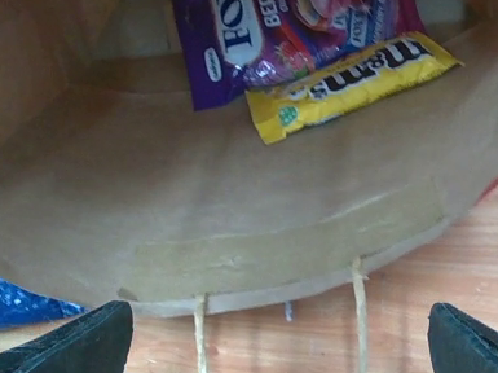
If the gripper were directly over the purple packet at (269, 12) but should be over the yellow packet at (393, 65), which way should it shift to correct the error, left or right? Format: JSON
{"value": "right"}
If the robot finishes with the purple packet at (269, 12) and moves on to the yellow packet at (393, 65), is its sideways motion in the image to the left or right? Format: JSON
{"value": "right"}
